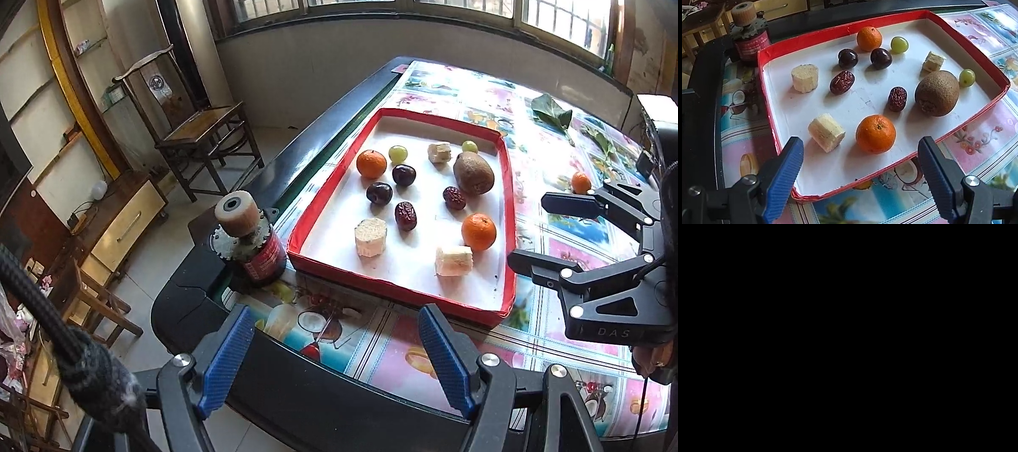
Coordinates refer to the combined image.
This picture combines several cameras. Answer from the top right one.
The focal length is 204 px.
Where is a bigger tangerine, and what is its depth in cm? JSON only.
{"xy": [875, 134], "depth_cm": 17.1}
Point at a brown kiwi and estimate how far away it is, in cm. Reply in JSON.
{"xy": [936, 93], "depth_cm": 19.7}
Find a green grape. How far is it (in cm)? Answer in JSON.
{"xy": [899, 44], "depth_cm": 27.8}
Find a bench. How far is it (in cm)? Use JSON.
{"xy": [700, 18], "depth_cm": 96.6}
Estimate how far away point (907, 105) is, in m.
0.230
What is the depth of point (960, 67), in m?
0.279
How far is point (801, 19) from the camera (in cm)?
34.4
